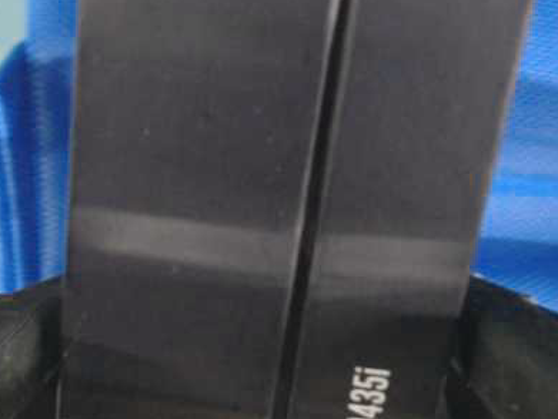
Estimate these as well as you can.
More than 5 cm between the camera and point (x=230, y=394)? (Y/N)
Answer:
Y.
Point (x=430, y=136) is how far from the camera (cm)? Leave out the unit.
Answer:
10.9
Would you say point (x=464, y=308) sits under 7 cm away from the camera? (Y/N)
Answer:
N.
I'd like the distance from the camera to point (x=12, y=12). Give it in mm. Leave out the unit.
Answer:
187
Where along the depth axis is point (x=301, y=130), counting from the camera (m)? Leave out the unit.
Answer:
0.109
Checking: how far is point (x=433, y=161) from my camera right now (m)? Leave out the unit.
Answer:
0.110
